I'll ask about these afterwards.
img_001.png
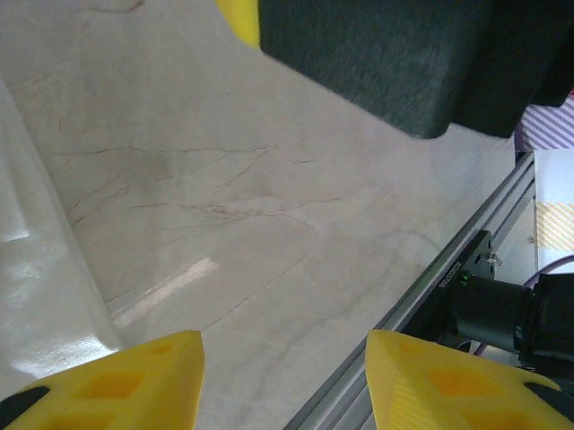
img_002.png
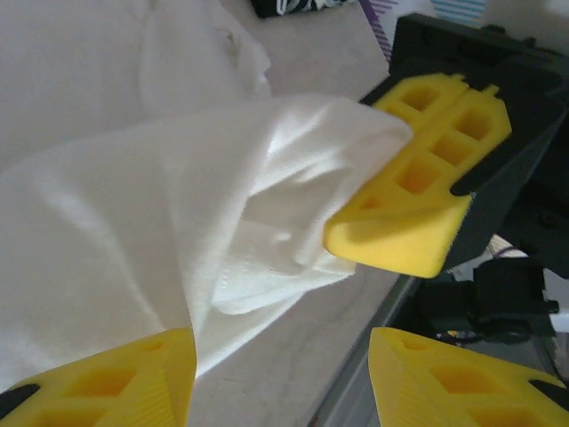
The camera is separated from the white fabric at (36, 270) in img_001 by 5 inches.
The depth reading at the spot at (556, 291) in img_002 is 14 inches.
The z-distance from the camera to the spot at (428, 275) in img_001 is 13 inches.
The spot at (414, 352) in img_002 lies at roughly 3 inches from the camera.
